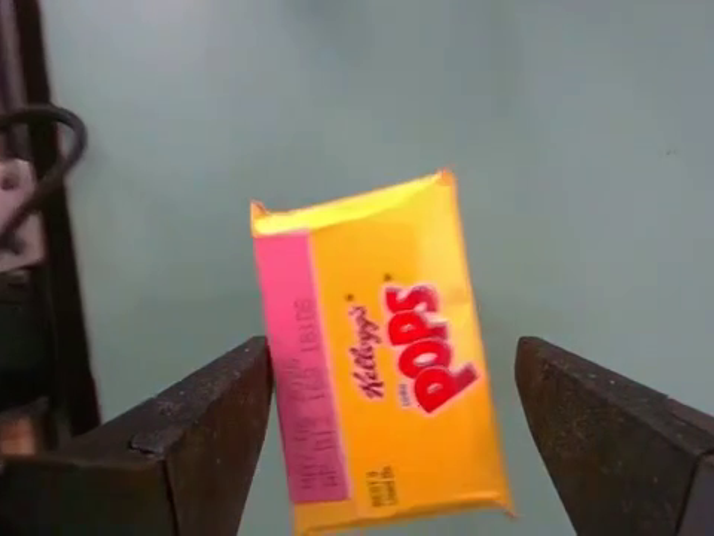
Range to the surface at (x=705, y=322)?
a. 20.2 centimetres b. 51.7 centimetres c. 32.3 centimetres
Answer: a
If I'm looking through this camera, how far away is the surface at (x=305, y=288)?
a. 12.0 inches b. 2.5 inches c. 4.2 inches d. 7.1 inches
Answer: c
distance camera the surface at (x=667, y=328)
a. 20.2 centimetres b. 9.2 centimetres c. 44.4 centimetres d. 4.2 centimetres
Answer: a
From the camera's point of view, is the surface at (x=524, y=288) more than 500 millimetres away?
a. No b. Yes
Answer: a
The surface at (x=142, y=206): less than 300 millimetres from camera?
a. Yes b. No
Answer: a
